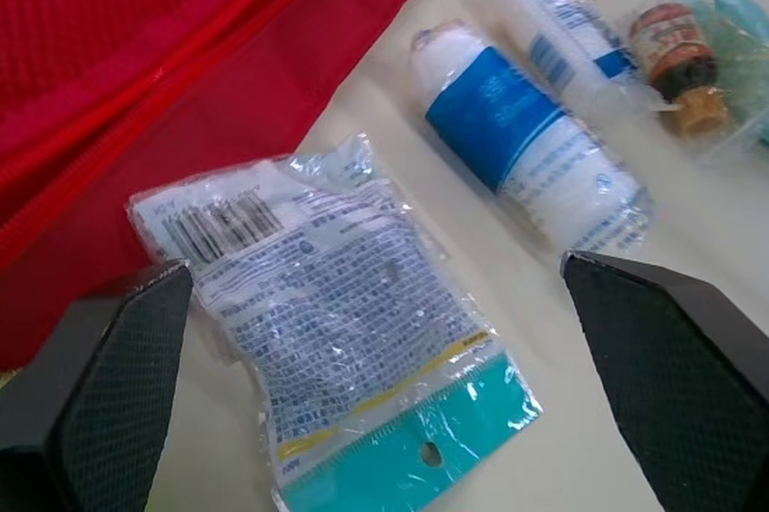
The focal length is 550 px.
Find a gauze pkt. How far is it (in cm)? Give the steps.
Position in the image: (341, 331)
Endpoints: (260, 163), (432, 502)
Size in the image = sqrt((432 - 260)^2 + (502 - 163)^2) = 380 px
True size: about 9.1 cm
Depth = focal length * true size / size in the image = 550 * 9.1 / 380 = 13.2 cm
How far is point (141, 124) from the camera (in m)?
0.14
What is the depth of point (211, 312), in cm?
12.1
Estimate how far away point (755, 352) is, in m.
0.06
